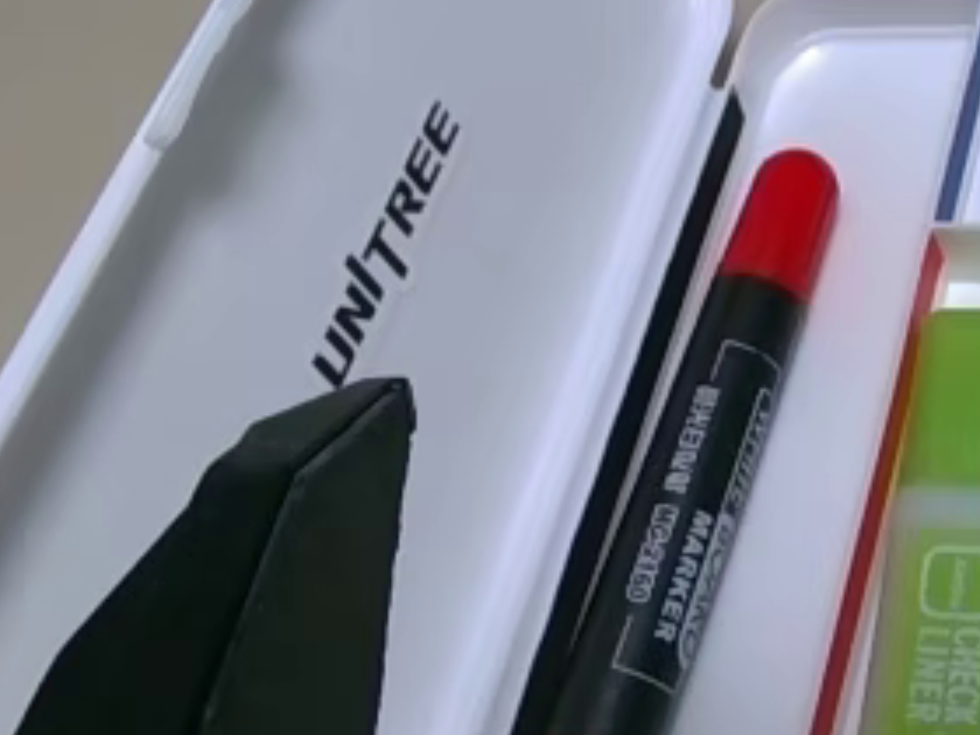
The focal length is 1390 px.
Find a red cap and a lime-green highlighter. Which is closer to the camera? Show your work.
Red cap: at (782, 222), depth ≈ 25.4 cm
Lime-green highlighter: at (967, 617), depth ≈ 20.4 cm
Compare the depths: 20.4 < 25.4
Closer: lime-green highlighter
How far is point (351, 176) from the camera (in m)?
0.221
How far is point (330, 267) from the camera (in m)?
0.215
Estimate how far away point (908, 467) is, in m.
0.223
